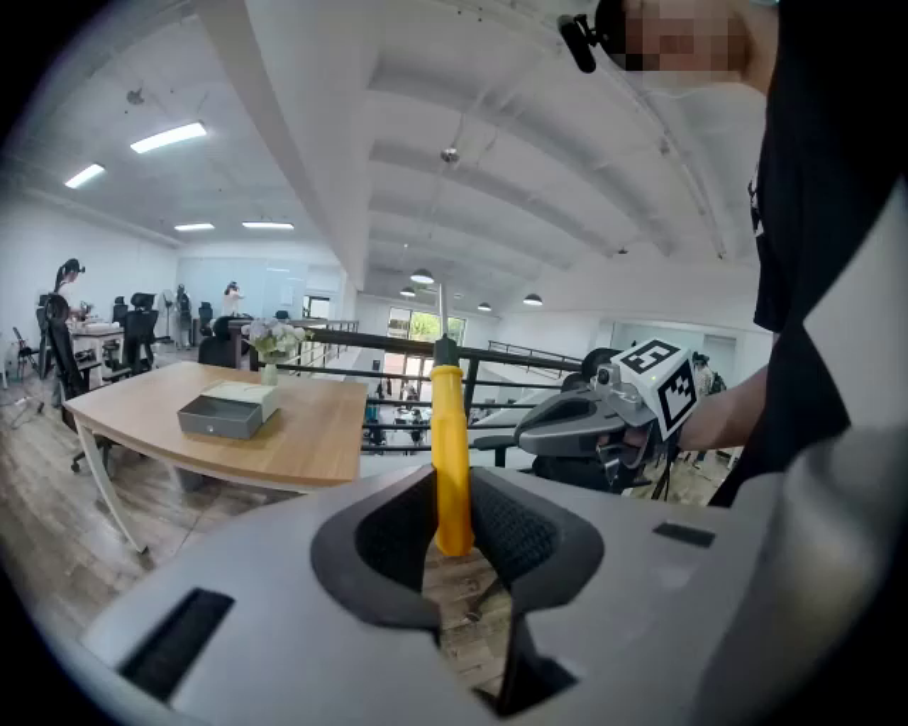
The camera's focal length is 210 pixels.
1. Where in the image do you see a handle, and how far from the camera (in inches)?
(450, 454), 4.3 inches
